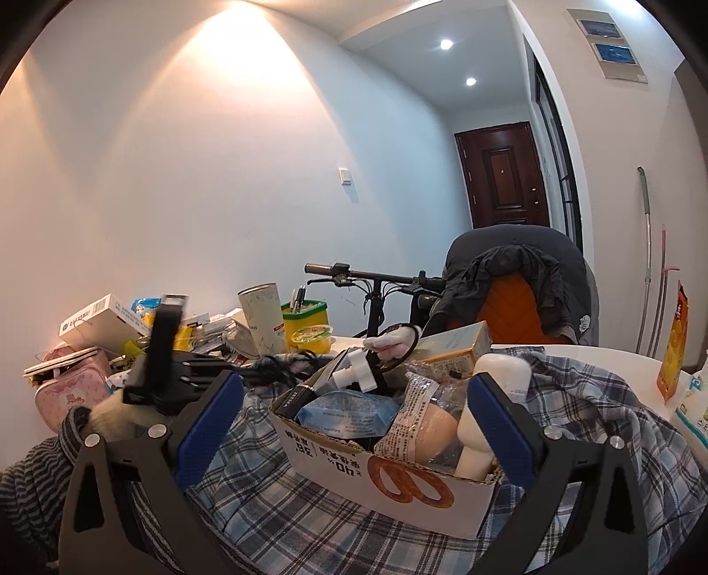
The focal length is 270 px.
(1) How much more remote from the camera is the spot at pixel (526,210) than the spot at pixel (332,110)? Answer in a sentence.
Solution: Behind the spot at pixel (332,110), at a greater camera distance, sits the spot at pixel (526,210), by 1838 mm.
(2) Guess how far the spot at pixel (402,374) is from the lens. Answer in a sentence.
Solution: From the lens, the spot at pixel (402,374) is about 209 mm away.
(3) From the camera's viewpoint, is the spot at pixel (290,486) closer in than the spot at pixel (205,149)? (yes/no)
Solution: yes
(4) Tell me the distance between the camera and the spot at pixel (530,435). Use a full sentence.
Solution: The distance between the camera and the spot at pixel (530,435) comes out to 65 mm.
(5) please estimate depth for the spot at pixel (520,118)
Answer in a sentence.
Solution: In this image, the depth of the spot at pixel (520,118) is roughly 2662 mm.
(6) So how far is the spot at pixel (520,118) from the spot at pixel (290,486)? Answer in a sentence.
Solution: The vector from the spot at pixel (520,118) to the spot at pixel (290,486) has a length of 4360 mm.
